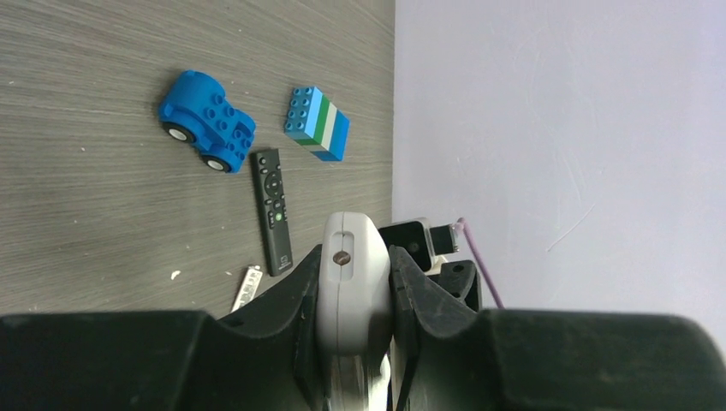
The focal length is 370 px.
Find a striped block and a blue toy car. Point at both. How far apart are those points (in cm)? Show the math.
Striped block: at (316, 124), depth ≈ 47.4 cm
Blue toy car: at (203, 122), depth ≈ 31.8 cm
Offset across the image ≈ 8.4 cm
Depth offset = 47.4 − 31.8 = 15.6 cm
Total distance = √(offset across the image² + depth offset²) = √(8.4² + 15.6²) = 17.7 cm
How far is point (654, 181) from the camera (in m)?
0.610
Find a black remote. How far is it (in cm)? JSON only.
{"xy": [265, 158], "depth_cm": 42.2}
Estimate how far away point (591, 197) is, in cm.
65.4
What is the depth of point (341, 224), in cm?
11.7
